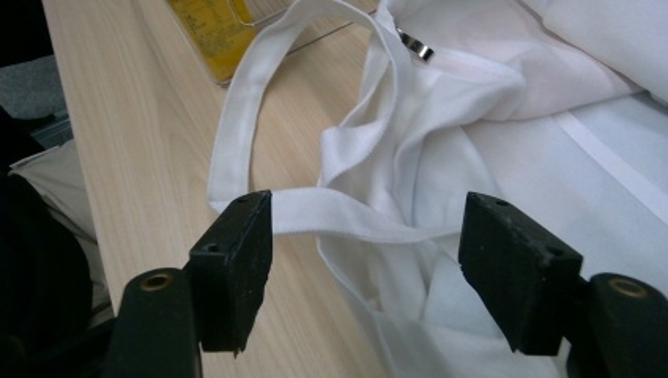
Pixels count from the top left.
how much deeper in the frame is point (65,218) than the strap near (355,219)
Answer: 199 mm
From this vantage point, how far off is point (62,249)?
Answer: 309 mm
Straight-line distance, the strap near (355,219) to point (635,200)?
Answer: 153 mm
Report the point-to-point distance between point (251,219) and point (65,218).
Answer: 364 mm
